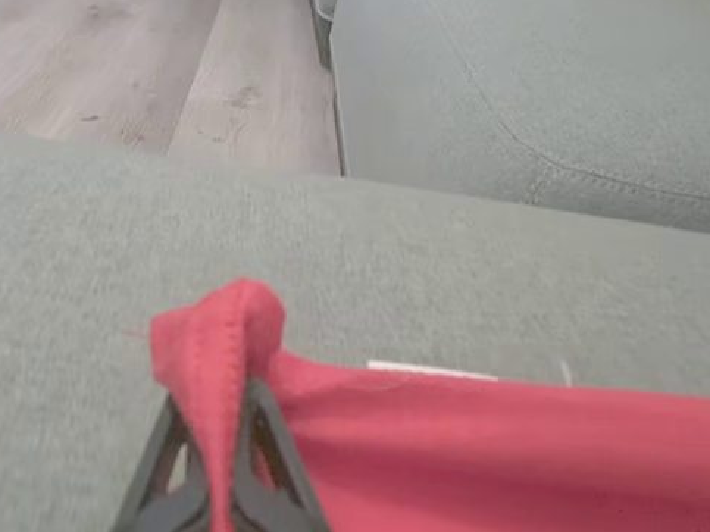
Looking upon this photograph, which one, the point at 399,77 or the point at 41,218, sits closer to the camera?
the point at 41,218

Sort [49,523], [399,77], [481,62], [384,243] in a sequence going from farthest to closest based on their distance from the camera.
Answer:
[399,77], [481,62], [384,243], [49,523]

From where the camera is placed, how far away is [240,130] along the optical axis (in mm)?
1284

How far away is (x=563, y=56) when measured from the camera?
63.8cm

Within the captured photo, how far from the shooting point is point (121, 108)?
4.101ft

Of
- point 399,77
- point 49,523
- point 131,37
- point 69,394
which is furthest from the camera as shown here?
point 131,37

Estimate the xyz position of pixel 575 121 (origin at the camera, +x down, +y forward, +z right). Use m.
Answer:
(-0.099, 0.548, 0.149)

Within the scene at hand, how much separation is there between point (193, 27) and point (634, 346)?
169.8cm

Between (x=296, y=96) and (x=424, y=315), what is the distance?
1.32 m

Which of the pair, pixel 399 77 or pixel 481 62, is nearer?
pixel 481 62

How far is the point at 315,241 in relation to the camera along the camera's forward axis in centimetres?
25.6

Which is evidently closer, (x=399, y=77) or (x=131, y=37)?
(x=399, y=77)

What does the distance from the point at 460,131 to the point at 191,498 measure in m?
0.55

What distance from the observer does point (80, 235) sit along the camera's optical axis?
227mm

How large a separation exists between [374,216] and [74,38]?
1.44m

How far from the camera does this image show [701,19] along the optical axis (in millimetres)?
846

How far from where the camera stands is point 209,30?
1.75m

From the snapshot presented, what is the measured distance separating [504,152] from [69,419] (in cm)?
43.8

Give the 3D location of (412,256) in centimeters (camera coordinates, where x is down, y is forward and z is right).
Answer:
(-0.3, 26.0, 1.9)

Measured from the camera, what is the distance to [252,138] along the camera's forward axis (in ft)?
4.14

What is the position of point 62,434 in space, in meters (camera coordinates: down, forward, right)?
(0.038, 0.151, -0.065)

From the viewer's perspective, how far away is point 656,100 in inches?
22.71

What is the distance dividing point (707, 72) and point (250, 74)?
3.459 ft
